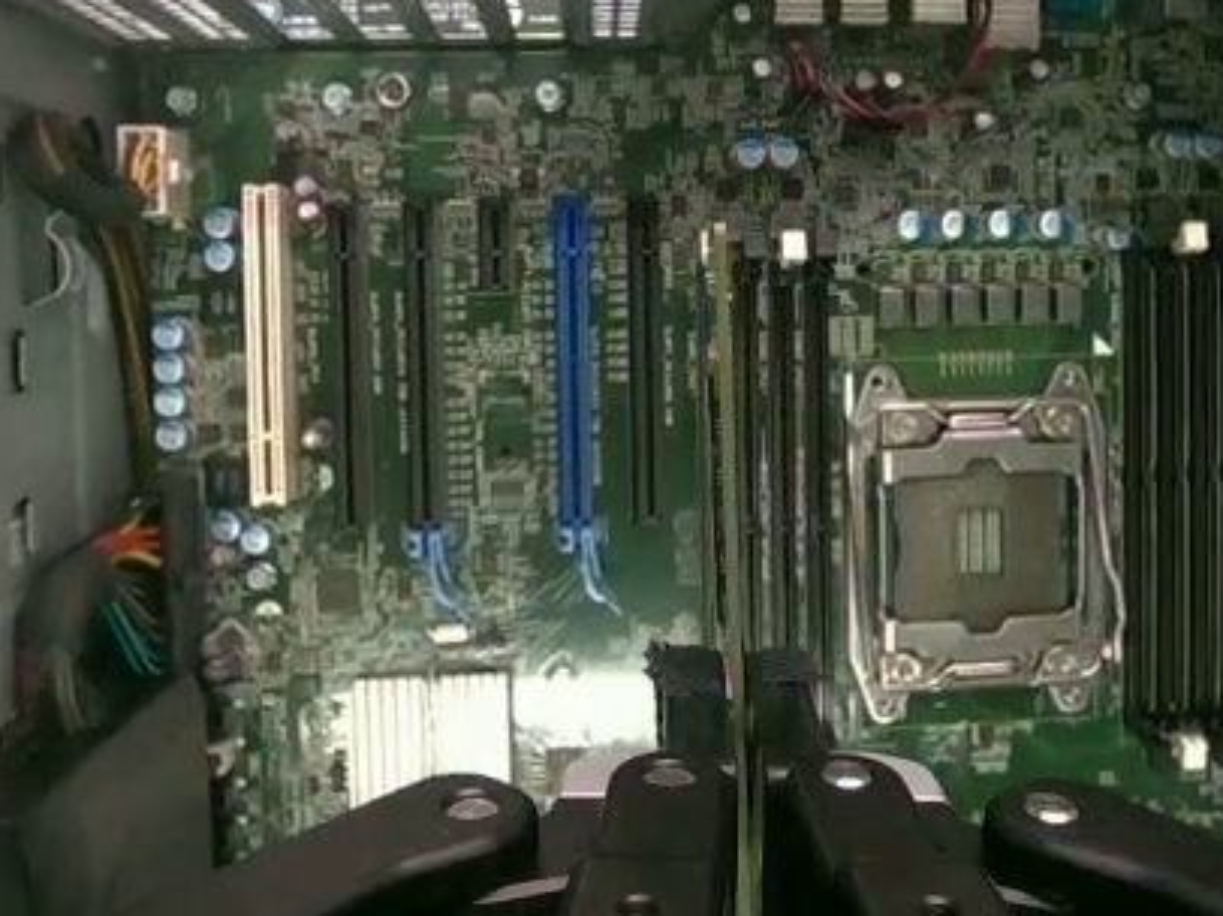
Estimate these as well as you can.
<question>Suppose a sheet of paper hides the photo's left half. Would most of the CPU socket be hidden?</question>
<answer>no</answer>
<question>If this photo were cropped to just its left half, would most of the CPU socket survive the crop?</question>
<answer>no</answer>
